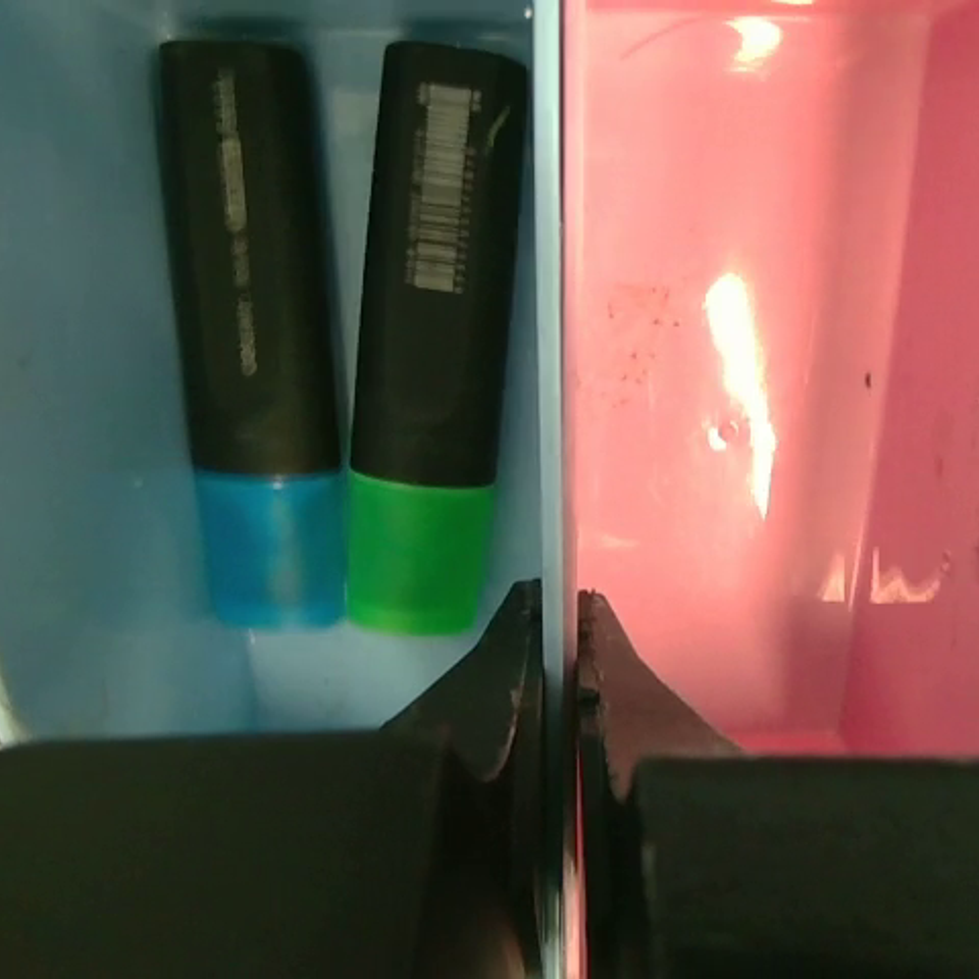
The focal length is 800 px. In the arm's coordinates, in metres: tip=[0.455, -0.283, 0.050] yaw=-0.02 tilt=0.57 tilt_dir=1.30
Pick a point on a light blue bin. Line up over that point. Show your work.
Light blue bin: at (56, 464)
Going straight down, the gripper lands at: (546, 535)
Error right in the picture ≈ -0.087 m
Error up in the picture ≈ 0.027 m
Picture right, in the arm's axes = (cos(yaw), sin(yaw)) = (cos(-0.02), sin(-0.02)) = (1.000, -0.020)
Picture up, in the arm's axes = (-sin(yaw), cos(yaw)) = (0.020, 1.000)
Move = error right × picture right + error up × picture up = -0.087 × (1.000, -0.020) + 0.027 × (0.020, 1.000) = (-0.086, 0.029) m
Target = tip + move = (0.455, -0.283) + (-0.086, 0.029) = (0.369, -0.254) m
Distance to move = √((-0.086)² + 0.029²) = 0.091 m
Already lined up (within 0.02 m)? 0.091 ≥ 0.02, so no
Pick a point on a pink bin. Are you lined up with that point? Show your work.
Pink bin: at (871, 229)
Going straight down, the gripper lands at: (546, 535)
Error right in the picture ≈ 0.068 m
Error up in the picture ≈ 0.067 m
Picture right, in the arm's axes = (cos(yaw), sin(yaw)) = (cos(-0.02), sin(-0.02)) = (1.000, -0.020)
Picture up, in the arm's axes = (-sin(yaw), cos(yaw)) = (0.020, 1.000)
Move = error right × picture right + error up × picture up = 0.068 × (1.000, -0.020) + 0.067 × (0.020, 1.000) = (0.069, 0.066) m
Target = tip + move = (0.455, -0.283) + (0.069, 0.066) = (0.524, -0.217) m
Distance to move = √(0.069² + 0.066²) = 0.095 m
Lined up (within 0.02 m)? 0.095 ≥ 0.02, so no
